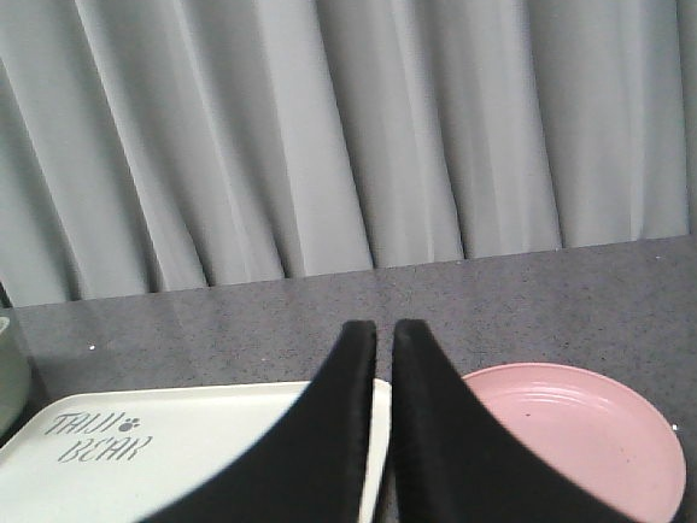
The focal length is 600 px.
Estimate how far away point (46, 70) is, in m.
0.80
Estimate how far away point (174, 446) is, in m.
0.55
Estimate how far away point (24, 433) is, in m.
0.59
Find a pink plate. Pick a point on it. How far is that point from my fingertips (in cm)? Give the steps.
Where the fingertips would meet: at (386, 365), depth ≈ 12.0 cm
Pink plate: at (580, 419), depth ≈ 47.9 cm
Ahead = object depth − fingertip depth = 47.9 − 12.0 = 35.9 cm
Right of the fingertips ≈ 15.5 cm
Down from the fingertips ≈ 13.2 cm
Distance = √(ahead² + right² + down²) = √(35.9² + 15.5² + 13.2²) = 41.3 cm
